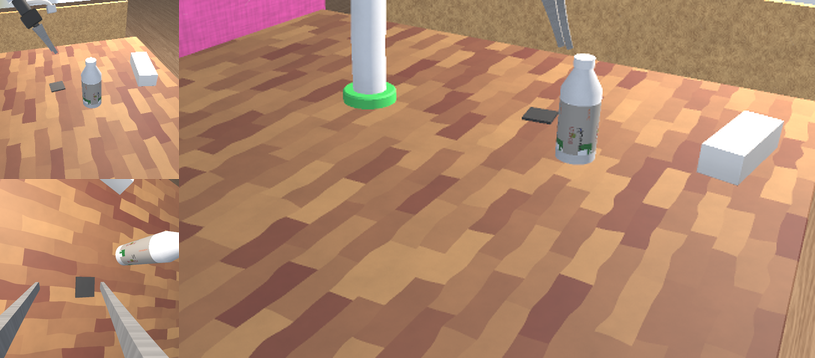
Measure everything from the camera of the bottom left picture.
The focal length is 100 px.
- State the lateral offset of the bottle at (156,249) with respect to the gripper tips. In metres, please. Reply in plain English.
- The sideways correction needed to align the end effector with the bottle at (156,249) is 0.155m right.
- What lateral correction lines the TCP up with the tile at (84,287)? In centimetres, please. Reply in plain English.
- The arm's lateral step to align the jaws with the tile at (84,287) is 3.0cm right.
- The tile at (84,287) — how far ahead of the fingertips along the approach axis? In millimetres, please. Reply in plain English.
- The forward offset of the tile at (84,287) from the gripper's fingertips along the gripper's axis is 95mm.
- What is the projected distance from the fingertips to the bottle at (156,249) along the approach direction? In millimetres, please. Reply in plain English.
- The forward distance from the fingertips along the gripper's pointing direction to the bottle at (156,249) is 70mm.
